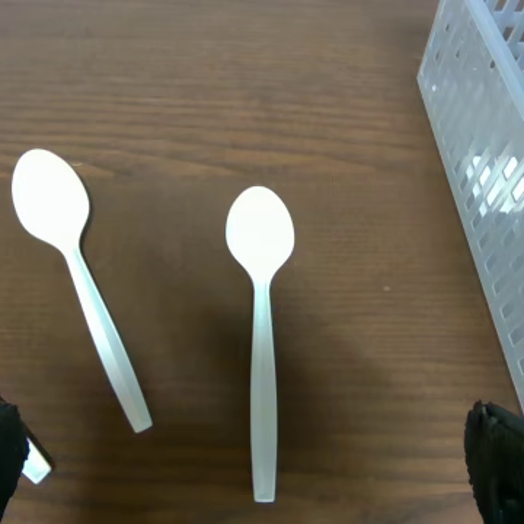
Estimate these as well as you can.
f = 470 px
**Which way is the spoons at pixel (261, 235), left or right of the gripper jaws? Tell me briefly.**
I'd say right.

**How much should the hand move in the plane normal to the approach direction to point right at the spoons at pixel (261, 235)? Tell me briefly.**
It's 1.3 cm right and 2.8 cm down.

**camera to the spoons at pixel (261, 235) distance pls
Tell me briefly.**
The spoons at pixel (261, 235) sit about 25.9 cm away.

